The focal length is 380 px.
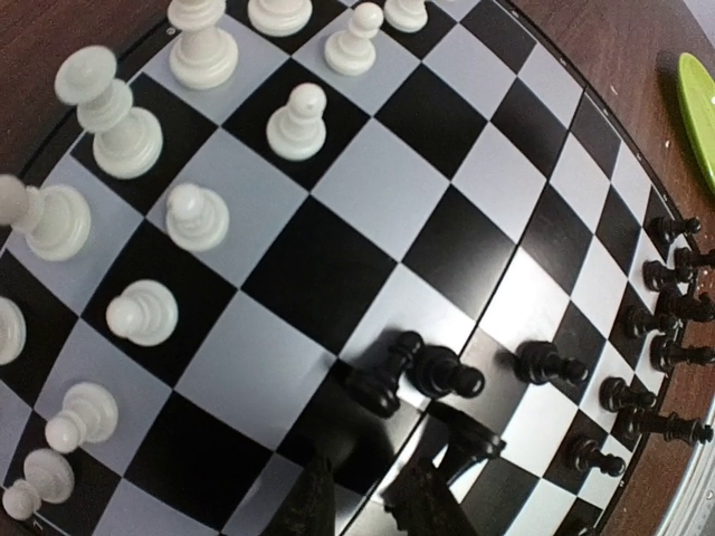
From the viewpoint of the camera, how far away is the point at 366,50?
0.320ft

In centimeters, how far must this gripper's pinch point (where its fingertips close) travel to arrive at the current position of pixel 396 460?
1.2

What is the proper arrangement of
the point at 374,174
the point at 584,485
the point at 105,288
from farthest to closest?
the point at 584,485
the point at 374,174
the point at 105,288

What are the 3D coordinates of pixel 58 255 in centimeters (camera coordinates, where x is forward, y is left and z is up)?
(7.1, 7.6, 0.6)

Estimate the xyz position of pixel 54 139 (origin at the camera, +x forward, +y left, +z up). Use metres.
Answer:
(0.076, 0.088, 0.039)

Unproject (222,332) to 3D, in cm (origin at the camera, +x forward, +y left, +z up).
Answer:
(9.0, 3.7, -1.3)

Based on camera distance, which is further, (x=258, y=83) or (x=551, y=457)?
(x=551, y=457)

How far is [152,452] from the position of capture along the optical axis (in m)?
0.082

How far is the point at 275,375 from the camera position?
9.4 centimetres

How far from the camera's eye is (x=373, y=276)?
0.340 feet

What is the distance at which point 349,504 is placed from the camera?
0.320 ft

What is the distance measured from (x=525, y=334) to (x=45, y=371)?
14.8 centimetres

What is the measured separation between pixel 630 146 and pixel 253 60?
0.179 meters

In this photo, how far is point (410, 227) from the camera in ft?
0.354

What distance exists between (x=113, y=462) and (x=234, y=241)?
0.070m

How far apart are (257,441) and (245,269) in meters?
0.046

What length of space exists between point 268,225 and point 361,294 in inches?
1.22

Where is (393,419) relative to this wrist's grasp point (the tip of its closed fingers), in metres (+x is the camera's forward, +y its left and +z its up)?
(0.010, -0.006, 0.013)

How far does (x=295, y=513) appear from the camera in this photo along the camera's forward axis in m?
0.065

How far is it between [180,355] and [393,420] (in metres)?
0.061

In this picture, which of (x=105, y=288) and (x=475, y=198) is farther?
(x=475, y=198)

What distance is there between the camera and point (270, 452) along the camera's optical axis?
0.092 metres

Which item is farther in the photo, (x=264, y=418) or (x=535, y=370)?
(x=535, y=370)

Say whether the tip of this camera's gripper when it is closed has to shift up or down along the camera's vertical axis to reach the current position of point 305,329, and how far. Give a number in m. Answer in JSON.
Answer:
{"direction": "up", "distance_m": 0.040}

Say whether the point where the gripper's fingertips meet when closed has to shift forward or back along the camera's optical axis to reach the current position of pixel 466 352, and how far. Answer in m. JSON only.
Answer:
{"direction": "forward", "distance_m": 0.019}

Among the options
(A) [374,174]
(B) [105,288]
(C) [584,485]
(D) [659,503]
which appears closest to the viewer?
(B) [105,288]

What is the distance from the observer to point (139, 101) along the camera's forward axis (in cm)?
8.4
